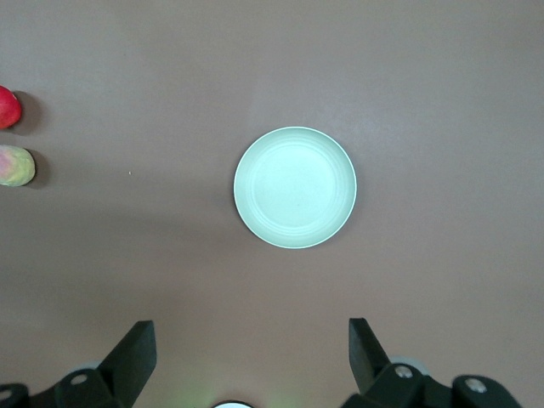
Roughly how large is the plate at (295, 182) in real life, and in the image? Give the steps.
Physical span ≈ 22.5 cm
Edges: (294, 127), (294, 248)
Span in the image = 248 − 127 = 121 px
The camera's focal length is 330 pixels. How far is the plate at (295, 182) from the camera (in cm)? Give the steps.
Depth = focal length × physical span / span in the image = 330 × 22.5 / 121 = 61.4 cm
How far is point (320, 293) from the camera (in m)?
0.653
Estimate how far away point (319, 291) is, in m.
0.653
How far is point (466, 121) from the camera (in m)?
0.593
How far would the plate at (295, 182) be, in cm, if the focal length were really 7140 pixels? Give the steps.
Depth = focal length × physical span / span in the image = 7140 × 22.5 / 121 = 1327.7 cm
